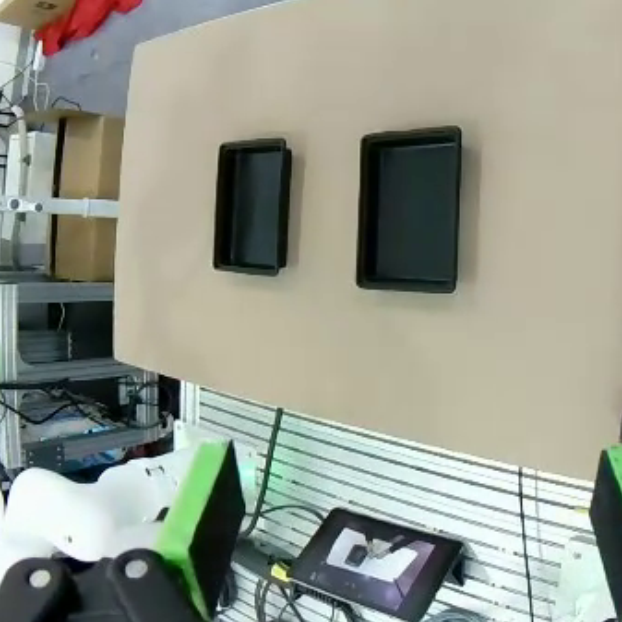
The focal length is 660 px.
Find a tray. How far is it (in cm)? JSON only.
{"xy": [410, 170], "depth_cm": 80.0}
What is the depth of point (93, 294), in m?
2.08
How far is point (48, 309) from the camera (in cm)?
257.7
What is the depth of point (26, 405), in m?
2.15
